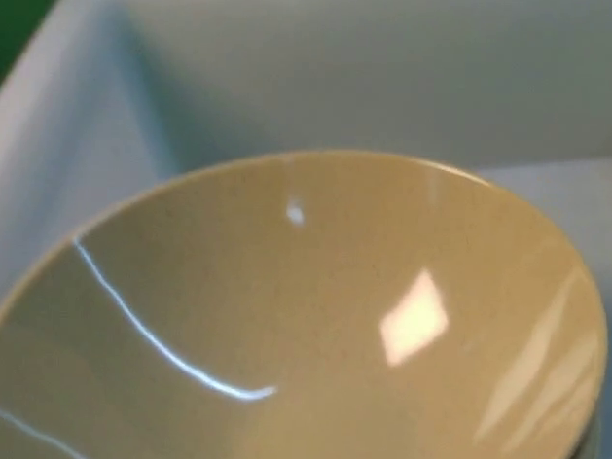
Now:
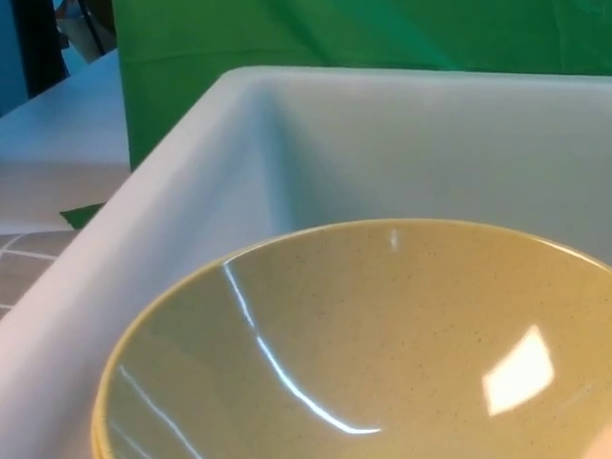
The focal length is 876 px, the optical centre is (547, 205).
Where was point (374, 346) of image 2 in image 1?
[265, 294]
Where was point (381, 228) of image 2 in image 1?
[254, 169]
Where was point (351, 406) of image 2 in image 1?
[248, 366]
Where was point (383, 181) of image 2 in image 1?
[259, 95]
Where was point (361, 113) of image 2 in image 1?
[222, 25]
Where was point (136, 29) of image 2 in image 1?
out of view
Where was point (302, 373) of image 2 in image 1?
[190, 335]
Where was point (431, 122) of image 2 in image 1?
[301, 27]
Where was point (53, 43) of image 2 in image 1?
out of view
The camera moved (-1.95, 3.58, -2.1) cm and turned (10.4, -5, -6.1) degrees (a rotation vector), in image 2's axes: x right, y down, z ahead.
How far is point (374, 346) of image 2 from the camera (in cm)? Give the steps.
Match in image 1: (265, 294)
Lens distortion: small
Without the rotation = (265, 294) rotated by (-10.4, 5, 6.1) degrees = (323, 428)
Parallax in y = 428 − 346 = 82 px
Pixels from centre = 428 − 205 = 223 px
Depth = (focal length × move down − pixels from centre × move ahead) ÷ parallax = (876 × 3.58 − 223 × (-2.1)) ÷ 82 = (3136.08 − (-468.3)) ÷ 82 = 3604.38 ÷ 82 = 44.0 cm
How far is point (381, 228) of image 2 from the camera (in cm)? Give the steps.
Match in image 1: (254, 169)
Lens distortion: small
Without the rotation = (254, 169) rotated by (-10.4, 5, 6.1) degrees = (332, 301)
Parallax in y = 301 − 228 = 73 px
Pixels from centre = 301 − 205 = 96 px
Depth = (focal length × move down − pixels from centre × move ahead) ÷ parallax = (876 × 3.58 − 96 × (-2.1)) ÷ 73 = (3136.08 − (-201.6)) ÷ 73 = 3337.68 ÷ 73 = 45.7 cm
